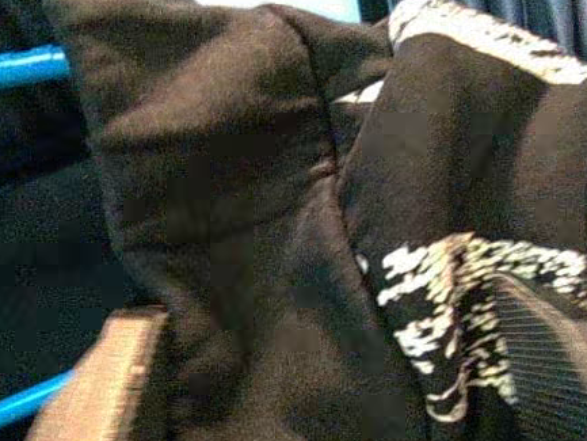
Input: Estimate how far from the lens the spot at pixel x=542, y=285 is. Report lengths in inches. Answer in a sentence.
Output: The spot at pixel x=542, y=285 has a depth from the camera of 3.8 in.
Input: What's the distance to the spot at pixel x=563, y=206 from the camera position in inches? Answer in a sentence.
Output: The estimated depth of the spot at pixel x=563, y=206 from the camera is 4.1 in.
Input: Estimate the distance from the camera to the spot at pixel x=206, y=117. Report lengths in inches. Answer in a sentence.
Output: Along the camera's viewing axis, the spot at pixel x=206, y=117 is 3.8 in out.
Input: Are the camera and the spot at pixel x=560, y=68 less than 2 in apart? Return a boolean.
Output: False
Input: Estimate how far the spot at pixel x=560, y=68 lies from the spot at pixel x=542, y=285 in the physical scene. Report lengths in inches. Answer in a sentence.
Output: Between the spot at pixel x=542, y=285 and the spot at pixel x=560, y=68, the distance is 1.9 in.
Input: does the spot at pixel x=315, y=198 exceed 2 in in distance from the camera
Return a boolean.
Output: True
Input: Give an estimate of the distance between the spot at pixel x=315, y=198 and the spot at pixel x=495, y=384. Report lengths in inches. Answer in a sentence.
Output: In the real scene, the spot at pixel x=315, y=198 and the spot at pixel x=495, y=384 are separated by 2.0 in, point to point.
